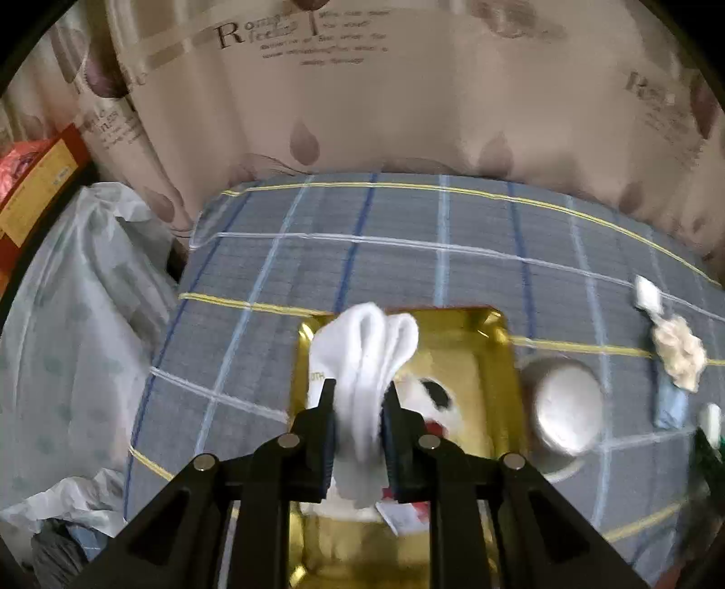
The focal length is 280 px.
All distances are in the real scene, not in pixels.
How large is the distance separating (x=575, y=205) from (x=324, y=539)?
538 millimetres

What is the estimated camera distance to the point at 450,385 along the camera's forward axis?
0.236 m

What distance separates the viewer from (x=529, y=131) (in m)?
0.267

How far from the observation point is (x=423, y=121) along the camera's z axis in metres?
0.305

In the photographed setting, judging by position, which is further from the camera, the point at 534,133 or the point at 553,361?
the point at 534,133

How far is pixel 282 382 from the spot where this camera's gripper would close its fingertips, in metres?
0.151

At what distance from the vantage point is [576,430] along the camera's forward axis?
163 millimetres

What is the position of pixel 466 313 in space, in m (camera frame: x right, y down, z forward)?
(0.093, 0.001, 0.226)

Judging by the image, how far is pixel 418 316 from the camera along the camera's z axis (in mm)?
232

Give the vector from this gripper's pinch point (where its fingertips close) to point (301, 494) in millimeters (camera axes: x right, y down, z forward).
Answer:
(-15, 15, -68)

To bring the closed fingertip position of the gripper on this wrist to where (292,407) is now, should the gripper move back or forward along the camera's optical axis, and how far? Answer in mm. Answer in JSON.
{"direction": "forward", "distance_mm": 71}

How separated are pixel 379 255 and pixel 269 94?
0.291m

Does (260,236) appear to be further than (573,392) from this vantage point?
Yes

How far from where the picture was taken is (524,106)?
0.238 m

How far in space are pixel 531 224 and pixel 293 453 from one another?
393 mm

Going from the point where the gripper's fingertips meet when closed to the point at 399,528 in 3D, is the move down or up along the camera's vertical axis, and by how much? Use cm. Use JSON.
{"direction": "down", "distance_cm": 13.3}

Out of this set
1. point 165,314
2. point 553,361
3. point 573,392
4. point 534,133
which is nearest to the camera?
point 573,392

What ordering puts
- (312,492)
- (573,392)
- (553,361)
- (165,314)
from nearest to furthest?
1. (312,492)
2. (573,392)
3. (553,361)
4. (165,314)

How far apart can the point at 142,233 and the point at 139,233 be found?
10 millimetres

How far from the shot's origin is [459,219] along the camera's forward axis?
0.332 metres

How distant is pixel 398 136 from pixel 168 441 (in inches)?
19.16

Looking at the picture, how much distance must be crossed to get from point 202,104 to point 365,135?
0.257 metres

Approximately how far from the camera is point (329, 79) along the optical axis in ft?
0.871

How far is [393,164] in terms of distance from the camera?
0.380 meters

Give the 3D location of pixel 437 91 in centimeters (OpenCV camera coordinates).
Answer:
(10.0, -27.9, 25.8)

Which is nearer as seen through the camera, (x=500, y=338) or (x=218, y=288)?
(x=500, y=338)

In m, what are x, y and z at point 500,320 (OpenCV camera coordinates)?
(0.120, 0.006, 0.213)
